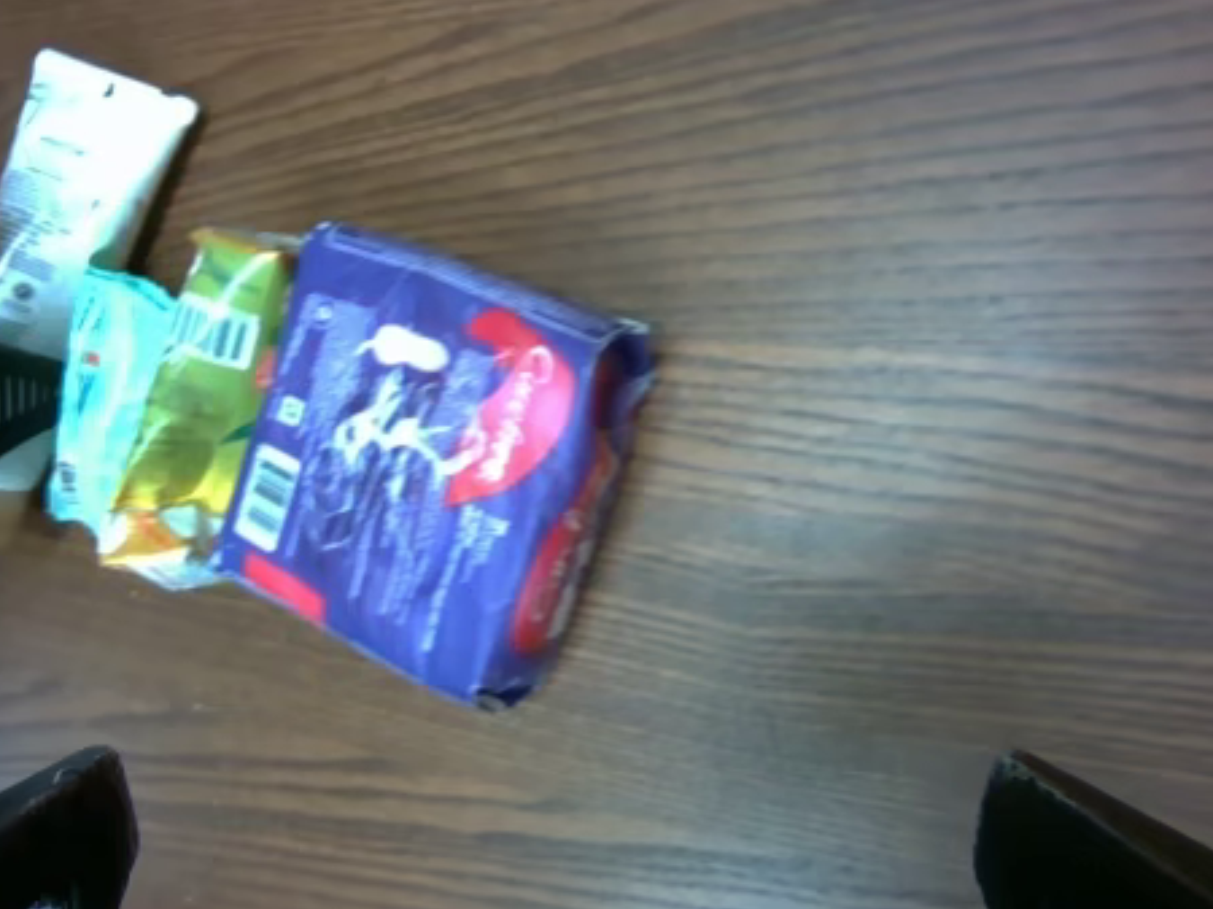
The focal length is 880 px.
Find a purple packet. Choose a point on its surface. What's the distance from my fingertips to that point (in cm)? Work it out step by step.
Where the fingertips would meet: pixel (547, 796), depth ≈ 9.5 cm
Purple packet: pixel (459, 387), depth ≈ 26.2 cm
Forward = object depth − fingertip depth = 26.2 − 9.5 = 16.7 cm
Right of the fingertips ≈ -2.7 cm
Down from the fingertips ≈ -6.1 cm
Straight-line distance = √(forward² + right² + down²) = √(16.7² + (-2.7)² + (-6.1)²) = 18.0 cm
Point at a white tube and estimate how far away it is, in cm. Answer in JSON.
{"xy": [106, 128], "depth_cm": 37.0}
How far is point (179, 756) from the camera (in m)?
0.378
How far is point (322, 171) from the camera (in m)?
0.356
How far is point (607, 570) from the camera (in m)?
0.306
